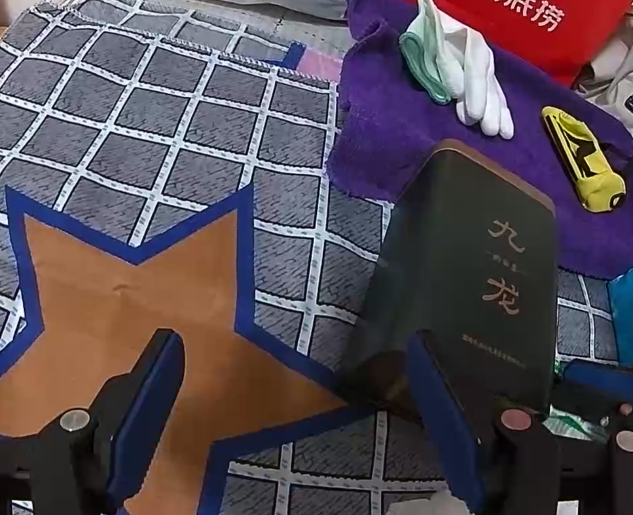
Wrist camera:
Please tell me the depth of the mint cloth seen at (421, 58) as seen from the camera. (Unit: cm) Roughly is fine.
27

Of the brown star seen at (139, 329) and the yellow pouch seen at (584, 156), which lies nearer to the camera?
brown star

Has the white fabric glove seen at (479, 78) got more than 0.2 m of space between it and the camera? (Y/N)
Y

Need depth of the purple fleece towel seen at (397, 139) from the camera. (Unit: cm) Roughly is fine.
20

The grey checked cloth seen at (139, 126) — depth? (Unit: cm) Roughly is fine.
21

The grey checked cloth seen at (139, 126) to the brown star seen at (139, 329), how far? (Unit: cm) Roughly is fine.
12

